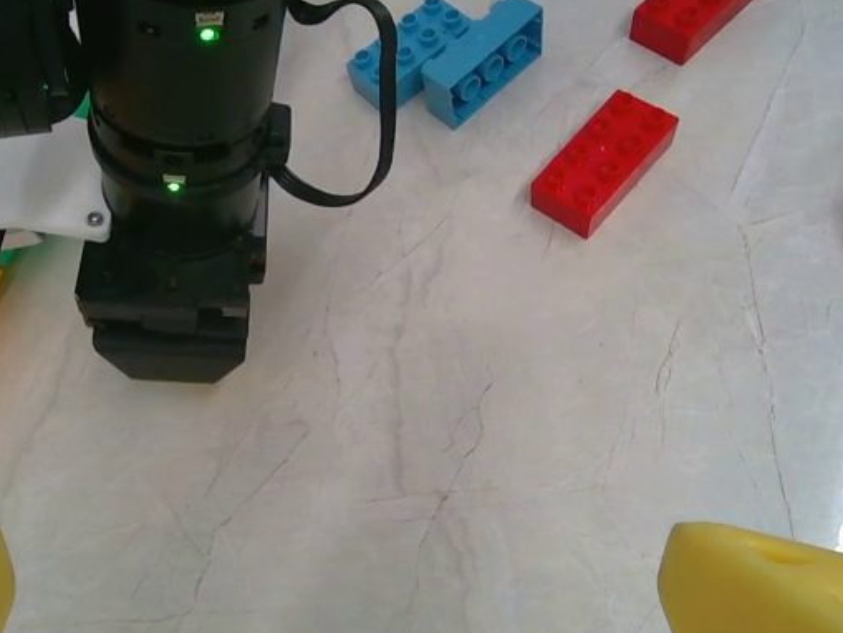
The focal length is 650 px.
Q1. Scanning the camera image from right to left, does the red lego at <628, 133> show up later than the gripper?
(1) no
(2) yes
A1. (1) no

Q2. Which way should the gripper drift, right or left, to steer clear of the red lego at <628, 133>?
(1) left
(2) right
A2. (1) left

